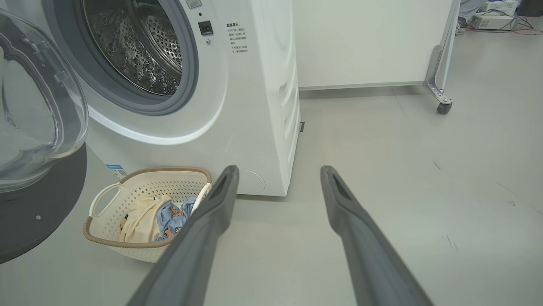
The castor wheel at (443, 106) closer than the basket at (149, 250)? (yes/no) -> no
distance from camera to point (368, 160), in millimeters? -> 688 mm, roughly.
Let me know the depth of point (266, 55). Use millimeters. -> Around 375 mm.
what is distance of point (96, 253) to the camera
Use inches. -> Around 22.5 in.
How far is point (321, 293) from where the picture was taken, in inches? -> It's 16.5 in away.
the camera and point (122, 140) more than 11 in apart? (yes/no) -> yes
